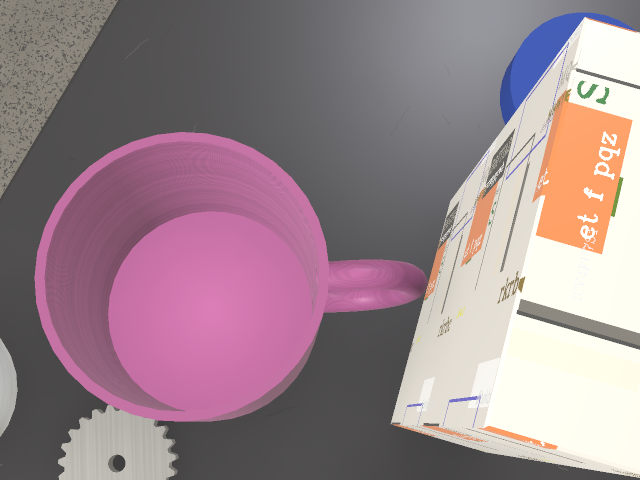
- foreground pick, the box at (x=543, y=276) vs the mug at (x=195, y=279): the box
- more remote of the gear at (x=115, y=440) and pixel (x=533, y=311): the gear at (x=115, y=440)
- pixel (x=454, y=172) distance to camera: 38.6 cm
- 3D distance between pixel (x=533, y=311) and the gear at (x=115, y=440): 21.1 cm
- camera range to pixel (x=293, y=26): 39.7 cm
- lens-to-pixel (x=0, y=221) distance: 37.6 cm
